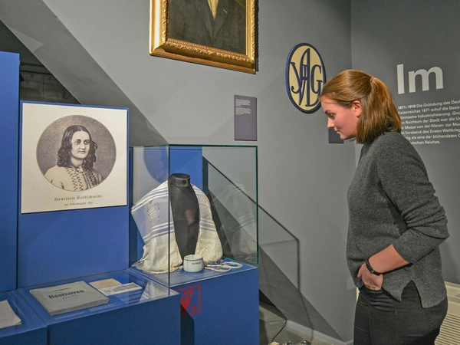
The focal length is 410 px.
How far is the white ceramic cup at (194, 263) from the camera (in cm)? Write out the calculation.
Opposite edges: (183, 263), (203, 263)
Actual size ≈ 8.6 cm
Size in pixels = 203 - 183 = 20 px
Depth = focal length · actual size / size in pixels = 410 · 8.6 / 20 = 176.3 cm
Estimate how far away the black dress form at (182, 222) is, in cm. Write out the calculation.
Opposite edges: (180, 173), (191, 254)
Actual size ≈ 35.6 cm
Size in pixels = √((191 - 180)² + (254 - 173)²) = 82 px
Depth = focal length · actual size / size in pixels = 410 · 35.6 / 82 = 178.0 cm
